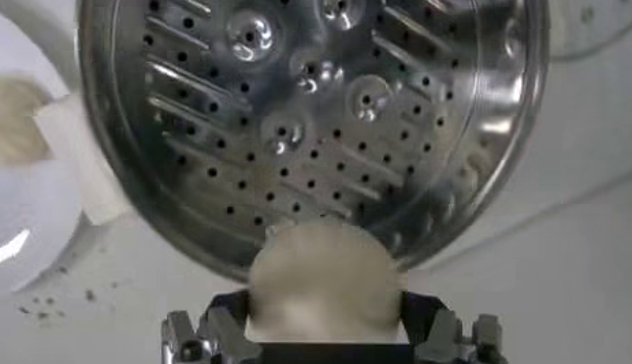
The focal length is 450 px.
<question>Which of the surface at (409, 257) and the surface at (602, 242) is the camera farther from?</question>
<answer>The surface at (602, 242).</answer>
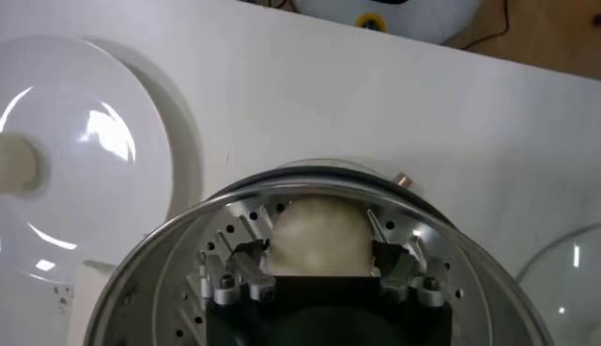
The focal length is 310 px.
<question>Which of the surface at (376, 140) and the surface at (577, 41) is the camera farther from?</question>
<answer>The surface at (577, 41).</answer>
